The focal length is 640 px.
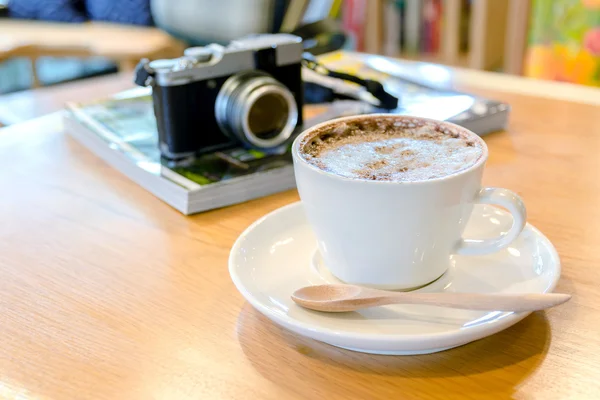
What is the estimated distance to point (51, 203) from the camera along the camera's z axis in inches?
25.6

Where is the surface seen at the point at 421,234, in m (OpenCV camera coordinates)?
(0.08, 0.02, 0.41)

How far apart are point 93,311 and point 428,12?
2.13 m

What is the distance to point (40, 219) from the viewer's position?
62 cm

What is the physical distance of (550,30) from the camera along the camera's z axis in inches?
78.7

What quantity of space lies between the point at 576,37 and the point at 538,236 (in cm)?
172

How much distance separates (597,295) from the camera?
0.46 metres

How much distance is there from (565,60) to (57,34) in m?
1.69

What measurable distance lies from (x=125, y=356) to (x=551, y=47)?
1.92 metres

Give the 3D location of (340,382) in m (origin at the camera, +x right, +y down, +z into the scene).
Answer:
(0.02, 0.11, 0.38)

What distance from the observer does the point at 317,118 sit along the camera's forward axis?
0.81m

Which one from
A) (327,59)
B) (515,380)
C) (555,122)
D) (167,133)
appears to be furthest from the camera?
(327,59)

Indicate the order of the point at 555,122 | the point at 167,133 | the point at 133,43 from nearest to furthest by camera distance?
the point at 167,133 → the point at 555,122 → the point at 133,43

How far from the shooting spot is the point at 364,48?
249 cm

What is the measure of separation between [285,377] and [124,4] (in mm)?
2173

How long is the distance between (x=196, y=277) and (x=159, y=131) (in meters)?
0.24

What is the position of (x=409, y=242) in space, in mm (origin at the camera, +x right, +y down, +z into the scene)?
(70, 27, 414)

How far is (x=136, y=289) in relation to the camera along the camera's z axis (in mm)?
491

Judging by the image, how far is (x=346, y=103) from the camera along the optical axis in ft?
2.79

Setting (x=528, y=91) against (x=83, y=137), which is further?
(x=528, y=91)

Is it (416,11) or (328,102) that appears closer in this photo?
(328,102)

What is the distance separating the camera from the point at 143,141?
738mm

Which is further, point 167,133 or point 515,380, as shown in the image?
point 167,133
